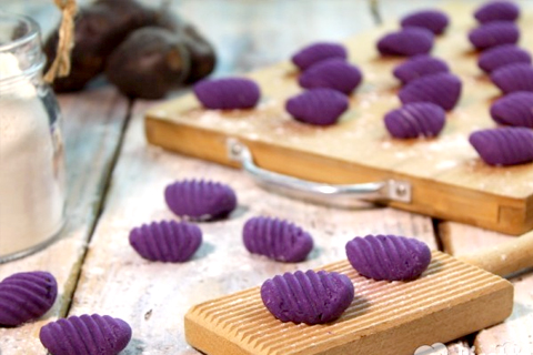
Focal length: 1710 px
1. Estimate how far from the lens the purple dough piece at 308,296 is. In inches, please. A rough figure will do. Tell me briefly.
Measured from the camera, the purple dough piece at 308,296 is 25 in away.
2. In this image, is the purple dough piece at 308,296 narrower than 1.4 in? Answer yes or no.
yes
